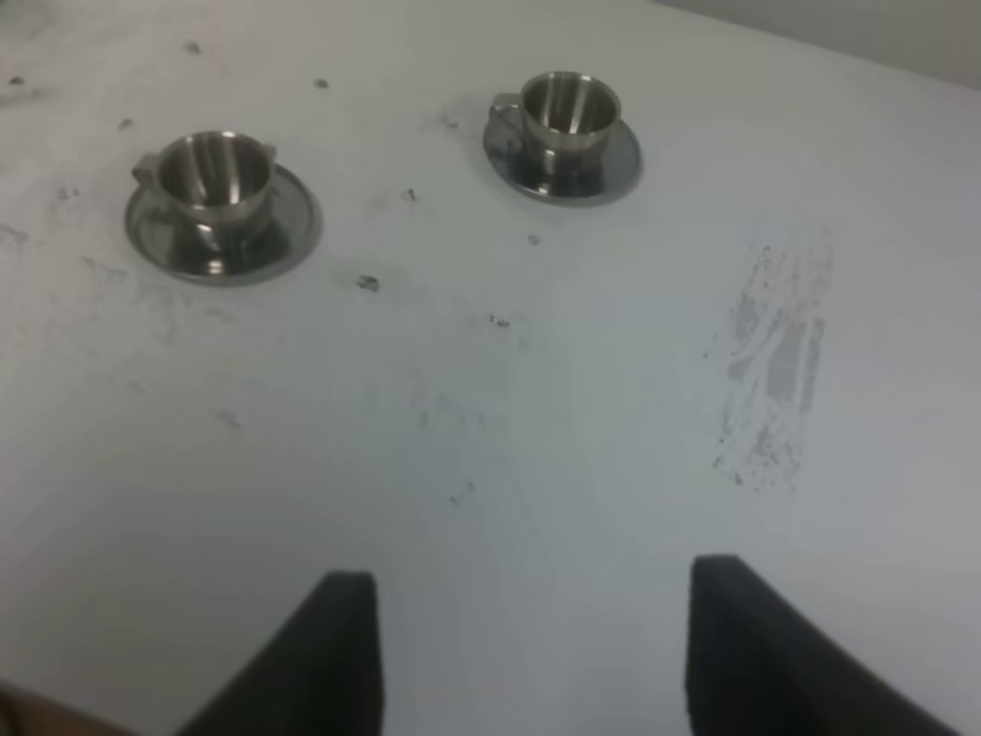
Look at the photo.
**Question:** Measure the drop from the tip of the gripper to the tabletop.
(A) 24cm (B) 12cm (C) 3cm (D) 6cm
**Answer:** (A)

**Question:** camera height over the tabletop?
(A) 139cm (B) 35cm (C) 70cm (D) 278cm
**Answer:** (B)

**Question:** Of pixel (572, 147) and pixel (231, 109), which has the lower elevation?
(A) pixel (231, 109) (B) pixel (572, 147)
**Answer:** (A)

